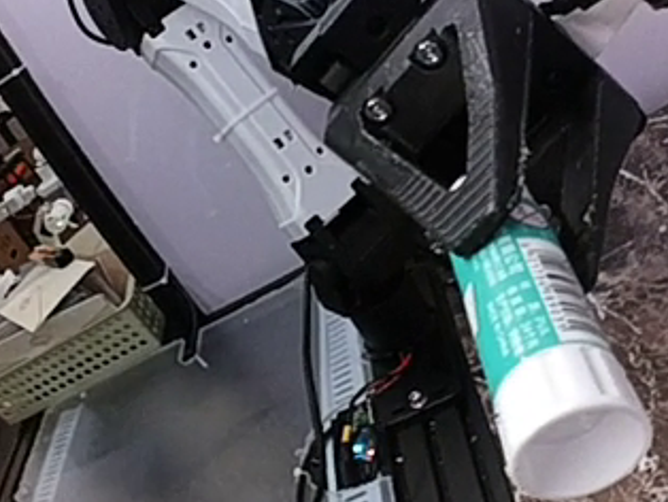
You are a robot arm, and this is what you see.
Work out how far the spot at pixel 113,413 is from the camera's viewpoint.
I'd say 79.0 cm.
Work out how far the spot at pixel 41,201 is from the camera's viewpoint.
I'd say 118.2 cm.
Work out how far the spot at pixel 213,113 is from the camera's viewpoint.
I'd say 52.4 cm.
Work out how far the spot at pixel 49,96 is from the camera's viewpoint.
I'd say 72.2 cm.
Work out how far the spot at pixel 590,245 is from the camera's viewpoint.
I'd say 15.3 cm.
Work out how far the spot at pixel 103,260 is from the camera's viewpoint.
I'd say 88.1 cm.
